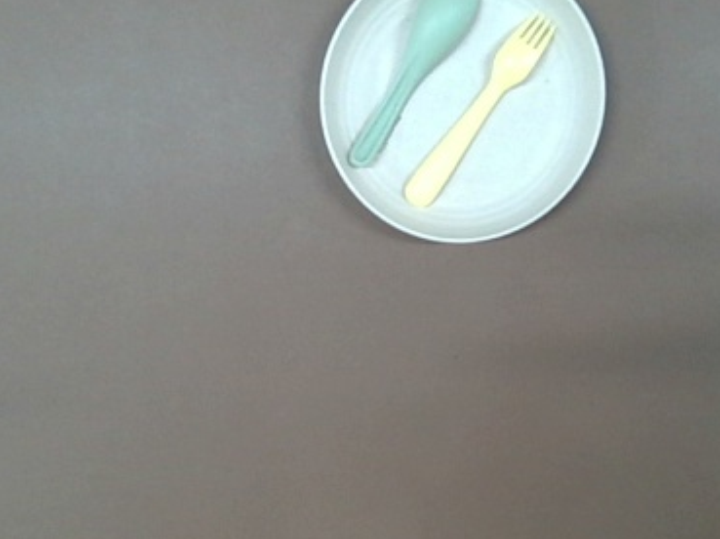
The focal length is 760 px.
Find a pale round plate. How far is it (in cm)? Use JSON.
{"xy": [531, 151], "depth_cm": 55.3}
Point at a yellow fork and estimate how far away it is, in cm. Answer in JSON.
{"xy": [531, 38], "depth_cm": 52.8}
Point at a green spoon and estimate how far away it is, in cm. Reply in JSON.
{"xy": [449, 0], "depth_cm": 51.9}
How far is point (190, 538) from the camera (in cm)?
63.7
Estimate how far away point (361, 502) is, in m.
0.624
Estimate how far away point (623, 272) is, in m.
0.574
